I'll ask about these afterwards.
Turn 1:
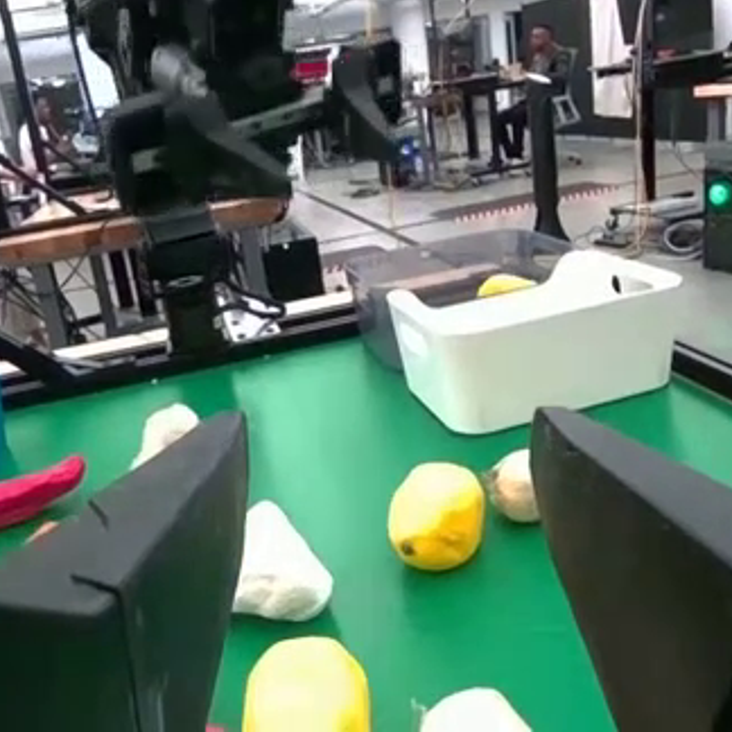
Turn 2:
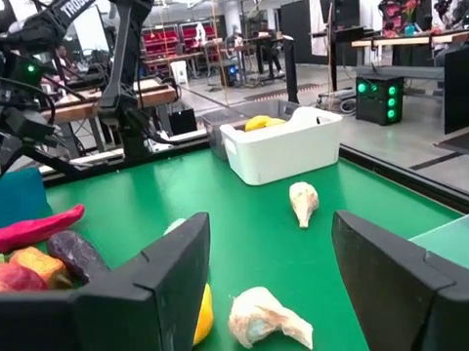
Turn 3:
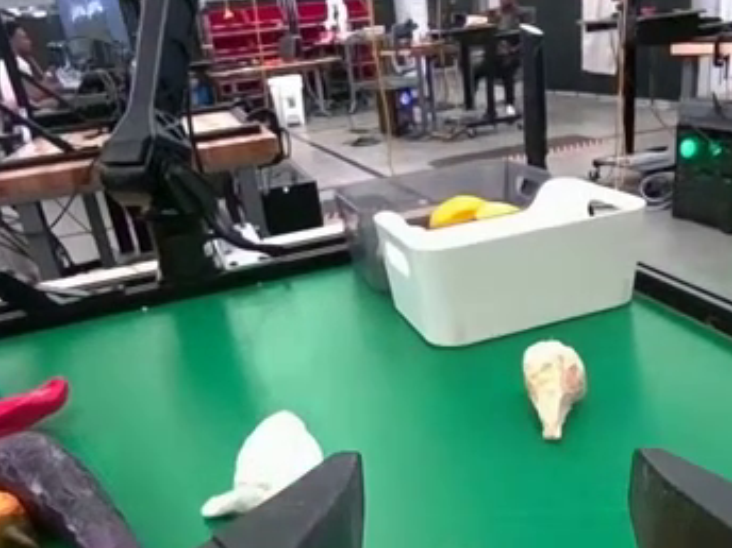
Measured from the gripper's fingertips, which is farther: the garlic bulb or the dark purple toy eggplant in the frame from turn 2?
the dark purple toy eggplant

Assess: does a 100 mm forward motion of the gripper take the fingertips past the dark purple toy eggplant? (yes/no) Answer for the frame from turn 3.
no

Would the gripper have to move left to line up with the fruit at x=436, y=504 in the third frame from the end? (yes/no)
no

